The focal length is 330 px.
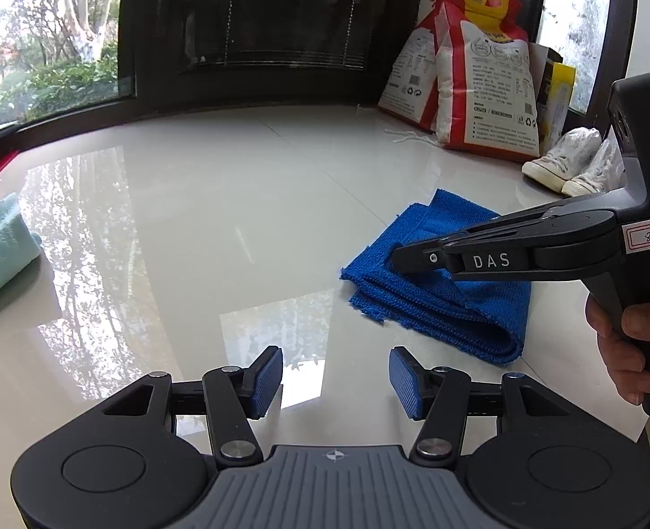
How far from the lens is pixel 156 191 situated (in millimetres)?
339

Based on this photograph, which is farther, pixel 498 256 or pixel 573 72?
pixel 573 72

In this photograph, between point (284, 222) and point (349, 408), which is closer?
point (349, 408)

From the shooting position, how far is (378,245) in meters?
0.270

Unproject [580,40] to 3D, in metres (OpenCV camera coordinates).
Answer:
(0.630, -0.572, 0.505)

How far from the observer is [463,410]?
0.238 feet

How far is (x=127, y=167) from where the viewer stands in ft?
1.306

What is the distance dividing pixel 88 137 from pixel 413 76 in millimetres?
722

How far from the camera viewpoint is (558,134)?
55.3cm

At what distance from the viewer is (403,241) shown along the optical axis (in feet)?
0.899

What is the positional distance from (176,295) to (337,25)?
0.830m

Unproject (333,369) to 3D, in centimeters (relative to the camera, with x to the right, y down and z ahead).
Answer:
(0.5, 5.8, 17.8)

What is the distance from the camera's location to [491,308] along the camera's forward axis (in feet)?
0.604

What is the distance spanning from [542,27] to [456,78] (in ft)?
1.497

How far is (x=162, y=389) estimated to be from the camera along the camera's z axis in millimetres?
82

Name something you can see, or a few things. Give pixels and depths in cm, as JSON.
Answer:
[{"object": "blue towel", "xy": [436, 291], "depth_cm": 20.4}]

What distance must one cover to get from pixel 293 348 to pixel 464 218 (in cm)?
21.0

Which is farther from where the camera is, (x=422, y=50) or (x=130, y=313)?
(x=422, y=50)
